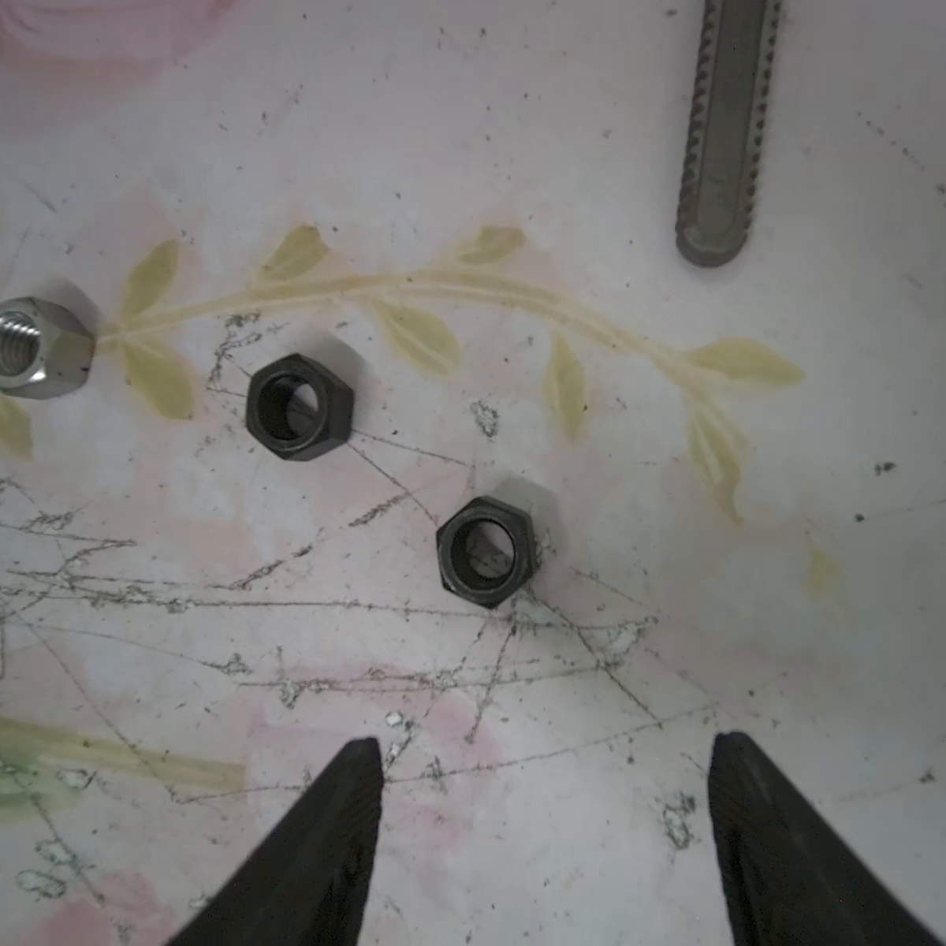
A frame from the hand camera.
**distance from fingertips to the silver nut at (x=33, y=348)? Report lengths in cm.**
17.9 cm from the fingertips.

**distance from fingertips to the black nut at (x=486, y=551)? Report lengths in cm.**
5.9 cm from the fingertips.

